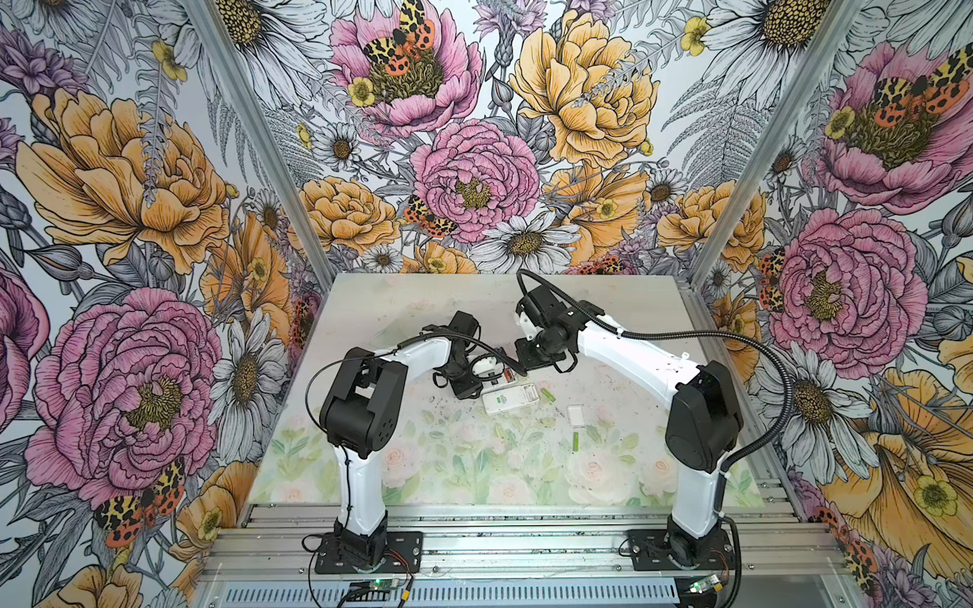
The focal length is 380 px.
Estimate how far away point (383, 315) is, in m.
1.15
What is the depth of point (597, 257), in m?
1.22
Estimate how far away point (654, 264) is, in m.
1.25
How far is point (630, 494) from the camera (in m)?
0.83
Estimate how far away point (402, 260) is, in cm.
122.4
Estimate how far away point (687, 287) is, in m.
1.26
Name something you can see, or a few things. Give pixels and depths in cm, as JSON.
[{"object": "white battery cover", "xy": [575, 417], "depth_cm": 94.2}]
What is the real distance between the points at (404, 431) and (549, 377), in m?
0.39
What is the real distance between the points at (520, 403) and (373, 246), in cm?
65.5
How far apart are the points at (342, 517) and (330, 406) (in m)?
0.22
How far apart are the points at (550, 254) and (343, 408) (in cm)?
82.9
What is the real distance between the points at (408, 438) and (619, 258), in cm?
82.4
